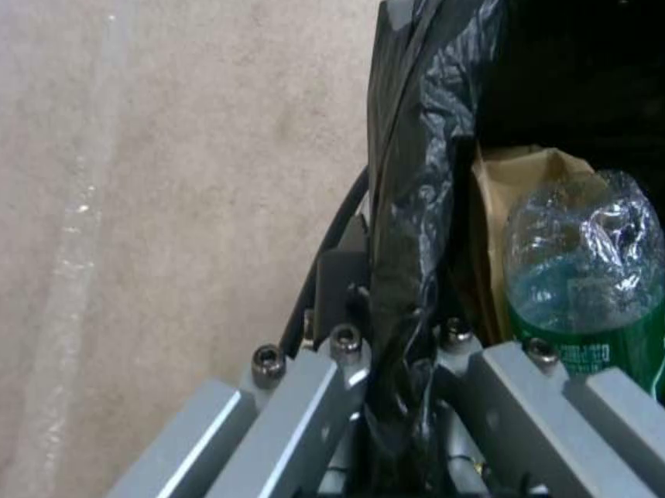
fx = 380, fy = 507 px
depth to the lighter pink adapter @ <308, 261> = not in the image
pixel <25, 75> distance from viewpoint = 0.544 m
closer one (pixel <190, 124>, pixel <213, 1>) = pixel <190, 124>
brown paper bag (x, y) = <511, 179>
